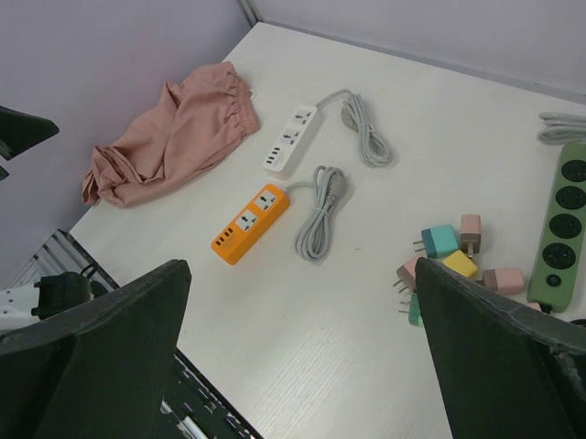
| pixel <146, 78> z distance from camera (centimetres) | 92.9 |
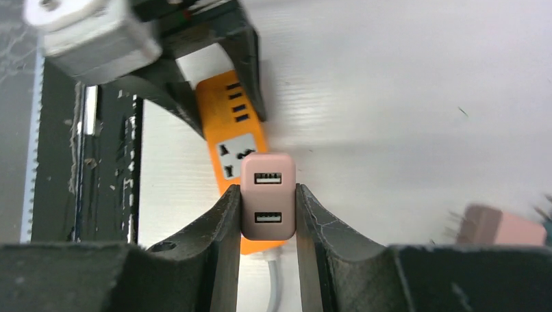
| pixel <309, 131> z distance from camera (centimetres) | 27.8 |
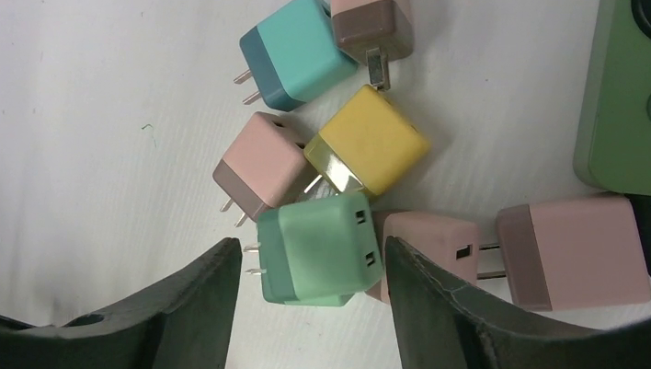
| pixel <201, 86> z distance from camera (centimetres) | 24.4 |
